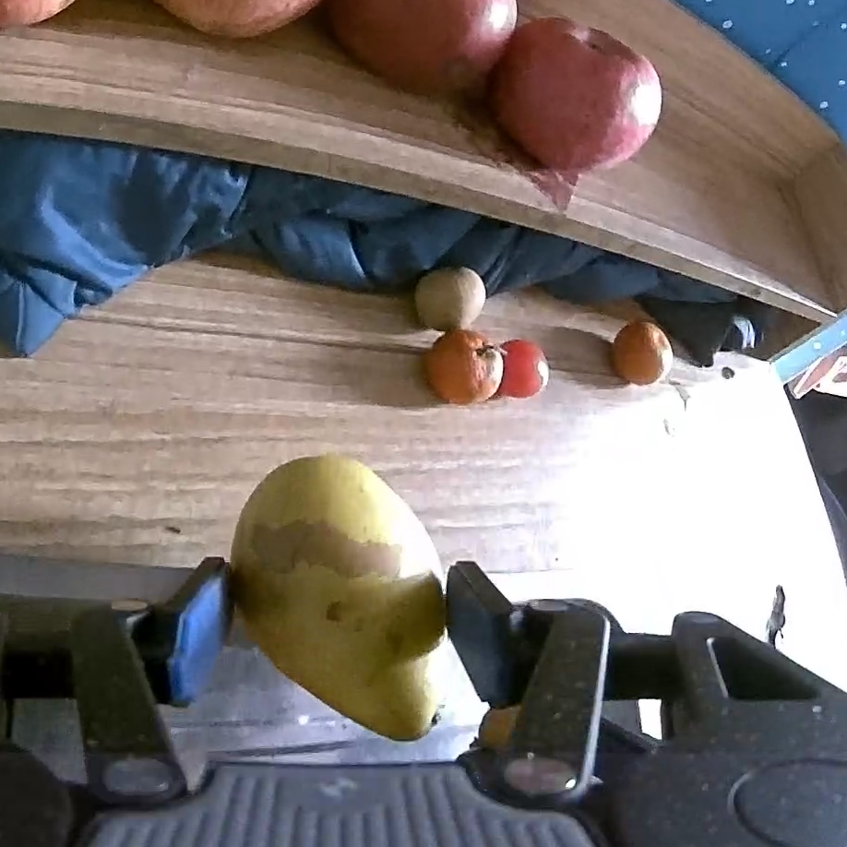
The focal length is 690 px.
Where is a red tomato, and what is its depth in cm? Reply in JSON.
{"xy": [525, 368], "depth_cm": 27.4}
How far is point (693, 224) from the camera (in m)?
0.305
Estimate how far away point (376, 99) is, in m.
0.227
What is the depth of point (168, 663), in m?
0.101
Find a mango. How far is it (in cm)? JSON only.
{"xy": [335, 568], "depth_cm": 13.3}
